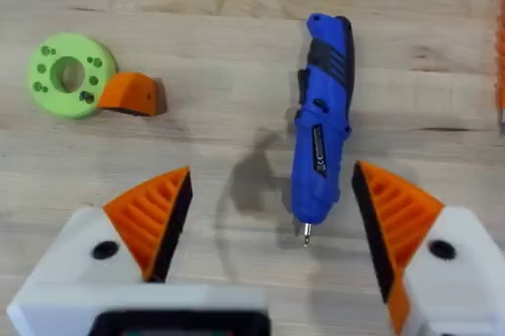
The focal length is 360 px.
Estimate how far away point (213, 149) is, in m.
0.386
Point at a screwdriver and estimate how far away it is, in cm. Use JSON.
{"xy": [322, 122], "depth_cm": 33.8}
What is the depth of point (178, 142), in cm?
38.8
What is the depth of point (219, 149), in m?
0.386
